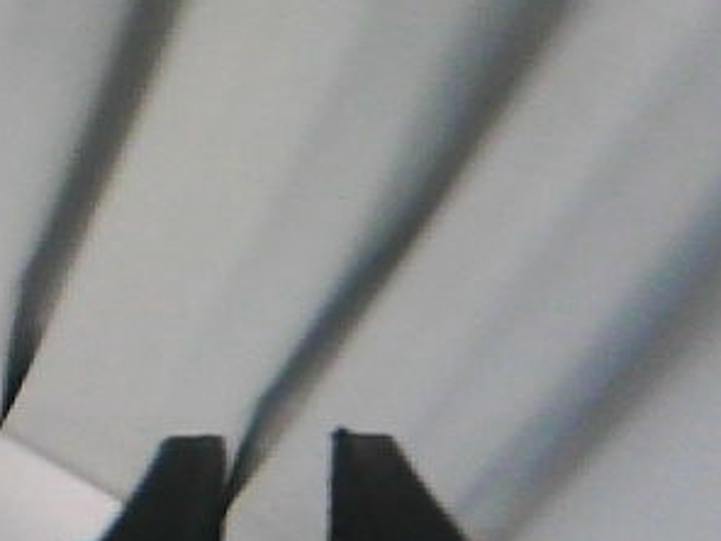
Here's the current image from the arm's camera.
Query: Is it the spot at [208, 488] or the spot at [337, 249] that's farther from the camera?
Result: The spot at [337, 249].
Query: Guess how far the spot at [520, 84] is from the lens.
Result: Approx. 17.9 in.
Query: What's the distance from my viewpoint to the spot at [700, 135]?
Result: Approx. 17.1 in.
